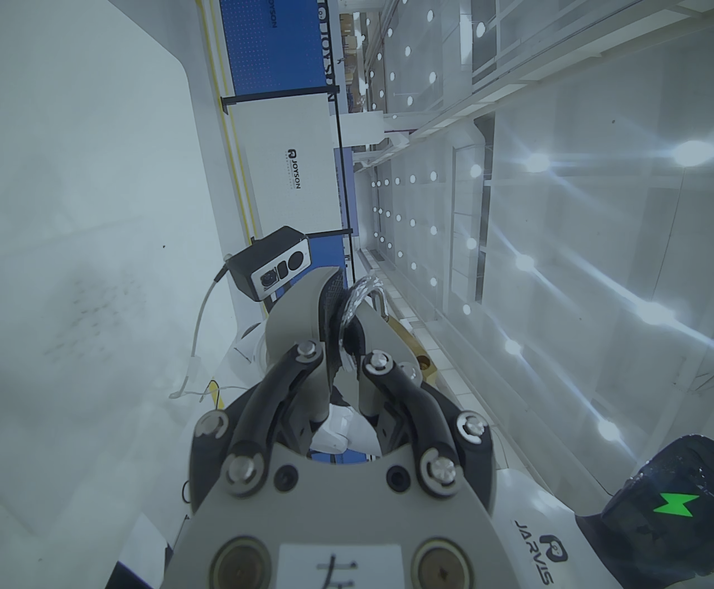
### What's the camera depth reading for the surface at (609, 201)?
12.1ft

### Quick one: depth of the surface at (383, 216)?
29.2ft

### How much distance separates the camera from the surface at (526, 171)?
16.0ft

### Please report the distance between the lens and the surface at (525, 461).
18.7ft

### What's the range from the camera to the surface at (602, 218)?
12.5ft

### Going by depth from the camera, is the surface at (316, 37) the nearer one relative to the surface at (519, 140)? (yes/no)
yes

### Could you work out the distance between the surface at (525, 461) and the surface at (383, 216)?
25.1ft

